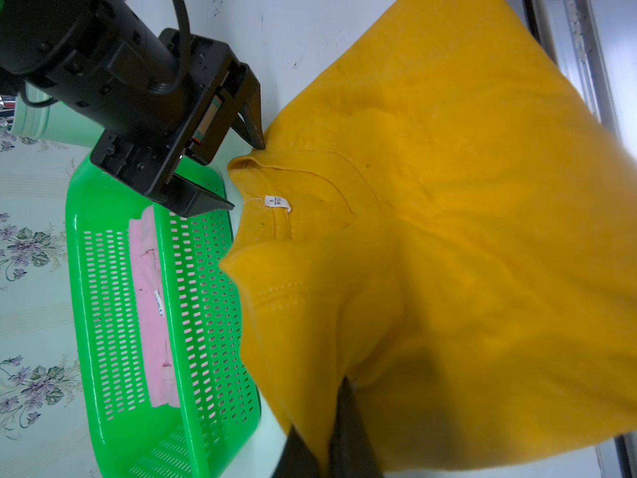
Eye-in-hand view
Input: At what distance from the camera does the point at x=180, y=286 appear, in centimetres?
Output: 24.2
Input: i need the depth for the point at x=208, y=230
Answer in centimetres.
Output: 27.7
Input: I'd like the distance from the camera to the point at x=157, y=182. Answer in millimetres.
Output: 169
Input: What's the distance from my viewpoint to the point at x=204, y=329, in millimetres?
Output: 253
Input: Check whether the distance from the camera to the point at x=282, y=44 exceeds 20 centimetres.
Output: yes
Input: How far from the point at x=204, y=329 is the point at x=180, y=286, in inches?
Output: 1.7
